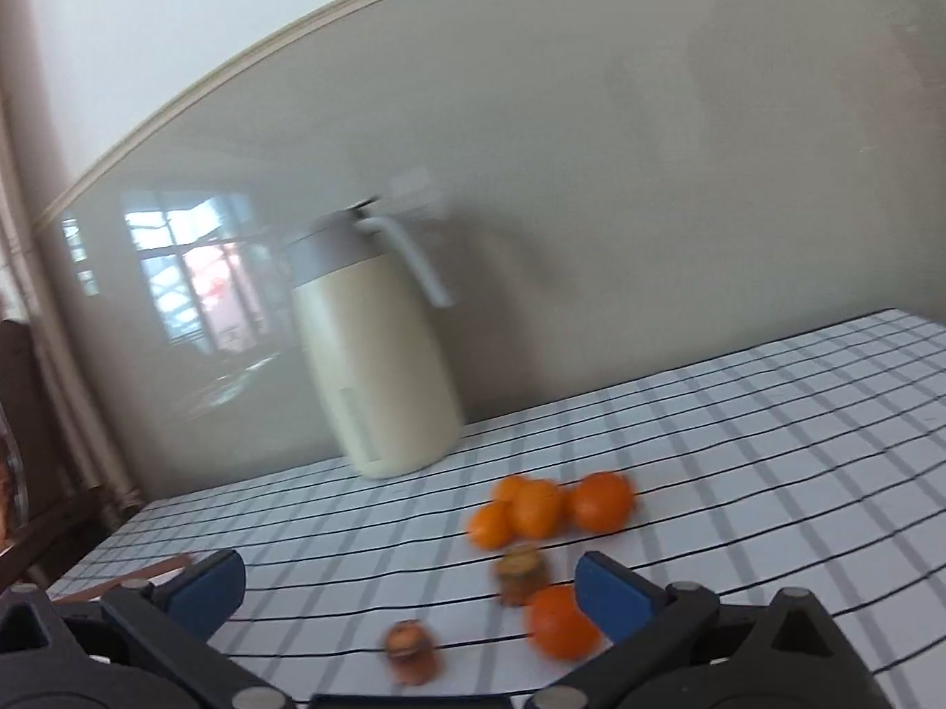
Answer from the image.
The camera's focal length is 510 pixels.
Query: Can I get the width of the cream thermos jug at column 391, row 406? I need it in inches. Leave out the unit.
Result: 5.0
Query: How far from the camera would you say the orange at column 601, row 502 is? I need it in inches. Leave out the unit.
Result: 11.5
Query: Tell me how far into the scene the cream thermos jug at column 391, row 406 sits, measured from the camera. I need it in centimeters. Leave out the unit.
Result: 49.6
